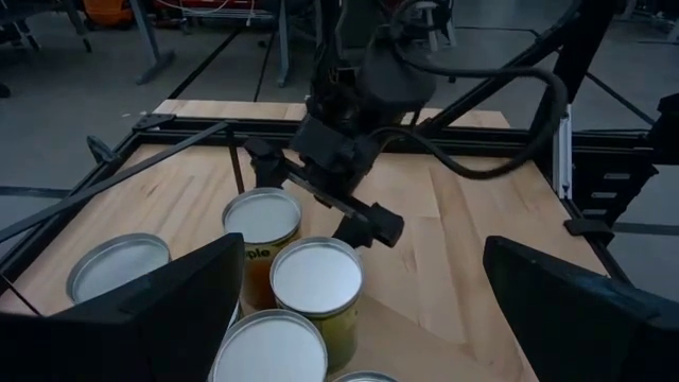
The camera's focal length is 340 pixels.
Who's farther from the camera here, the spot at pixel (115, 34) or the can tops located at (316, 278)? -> The spot at pixel (115, 34).
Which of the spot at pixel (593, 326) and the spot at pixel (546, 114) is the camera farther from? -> The spot at pixel (546, 114).
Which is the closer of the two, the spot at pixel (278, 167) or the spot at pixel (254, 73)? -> The spot at pixel (278, 167).
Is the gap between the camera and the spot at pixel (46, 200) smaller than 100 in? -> Yes.
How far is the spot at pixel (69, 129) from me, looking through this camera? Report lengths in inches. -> 93.2 in.
